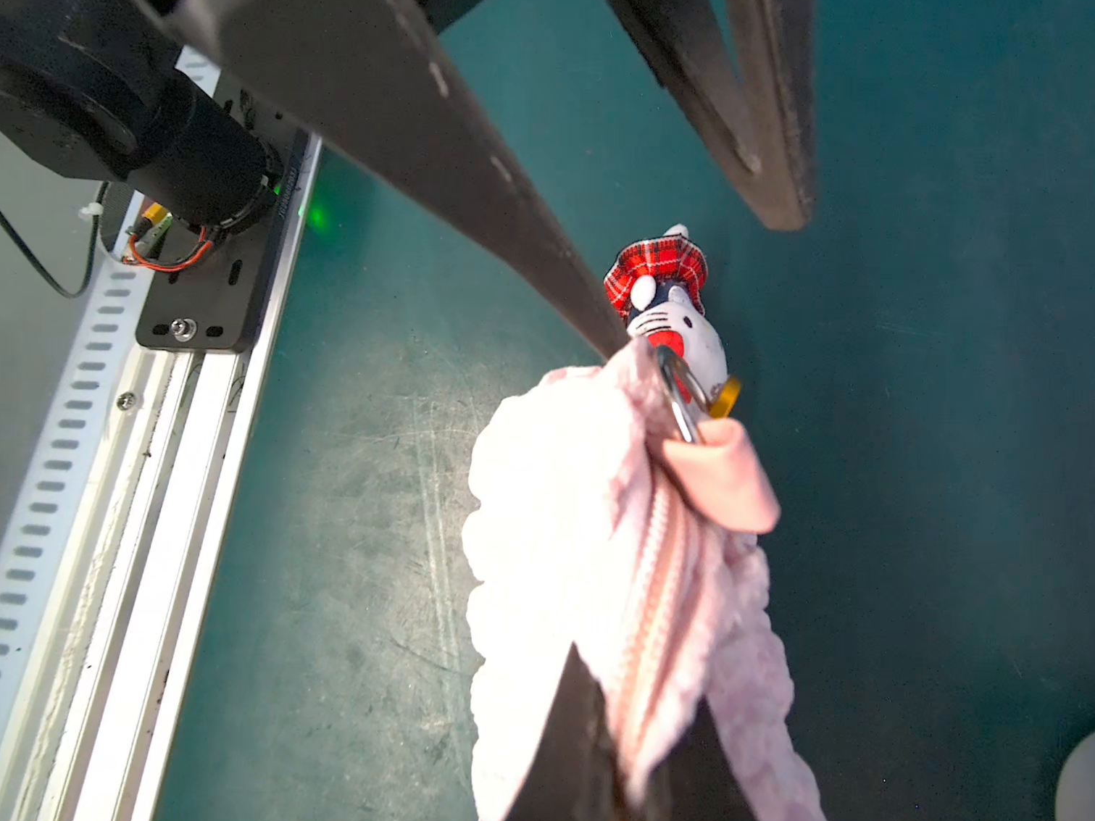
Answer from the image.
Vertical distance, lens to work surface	25 cm
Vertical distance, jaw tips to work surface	15 cm
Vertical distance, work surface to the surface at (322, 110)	21 cm
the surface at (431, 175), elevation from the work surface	20 cm
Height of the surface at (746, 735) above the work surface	16 cm
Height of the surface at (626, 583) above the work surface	17 cm
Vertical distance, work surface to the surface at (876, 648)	0 cm
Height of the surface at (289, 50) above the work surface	21 cm
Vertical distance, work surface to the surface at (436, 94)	21 cm
